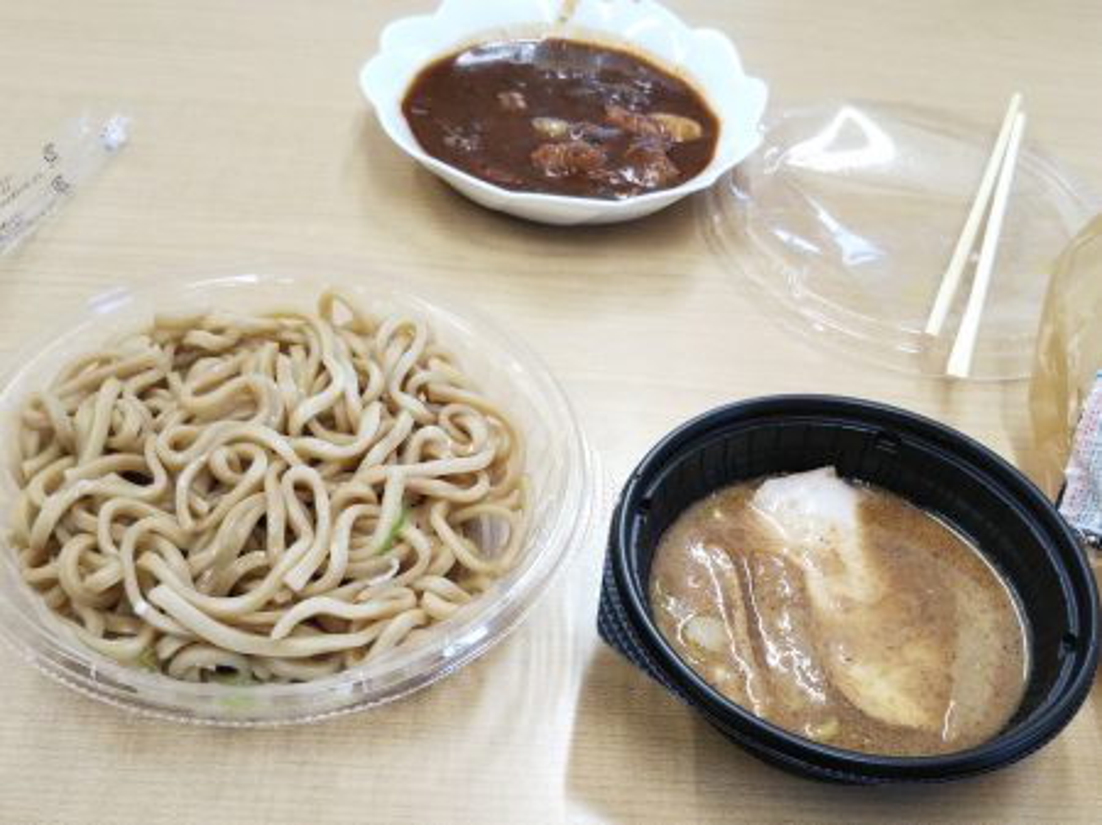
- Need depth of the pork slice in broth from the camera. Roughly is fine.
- About 665 millimetres.
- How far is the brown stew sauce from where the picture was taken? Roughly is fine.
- Roughly 892 millimetres.
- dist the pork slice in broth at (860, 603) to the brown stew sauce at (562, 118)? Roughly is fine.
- Just about 337 millimetres.
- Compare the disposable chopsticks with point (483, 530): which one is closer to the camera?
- Should be point (483, 530).
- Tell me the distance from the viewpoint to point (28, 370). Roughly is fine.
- 715 millimetres.
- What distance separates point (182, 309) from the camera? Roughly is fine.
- Approximately 752 millimetres.
